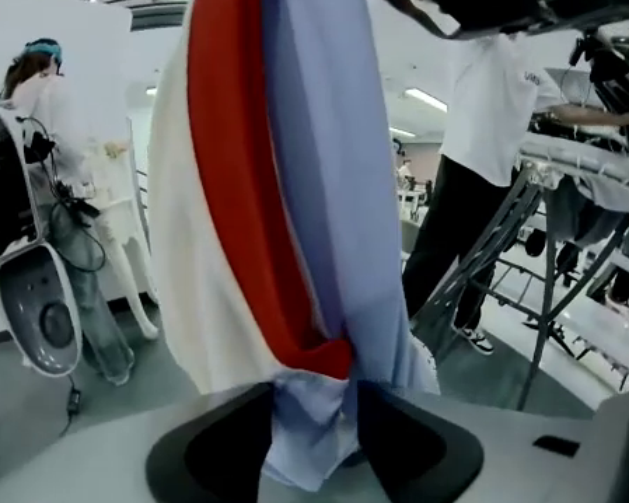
[request] From this vantage point, how far off is the spot at pixel 139,147?
[reply] Approx. 275 centimetres
[request] Please determine how far apart the spot at pixel 161,398 and the spot at pixel 482,390 are.
[reply] Approx. 147 centimetres
[request] Looking at this photo, what's the depth of the spot at pixel 484,387?
[reply] Approx. 72 centimetres
[request] How far is the spot at pixel 133,244 away from the spot at pixel 496,336?
[reply] Approx. 236 centimetres
[request] Order the spot at pixel 496,336 and the spot at pixel 482,390 by distance to the camera: which is closest?
[reply] The spot at pixel 482,390
[request] Tell me how far into the scene the spot at pixel 133,244 sits, measured from the camera.
[reply] Approx. 108 centimetres
[request] The spot at pixel 443,107 vs the spot at pixel 161,398: is the first one farther from the camera?
[reply] Yep
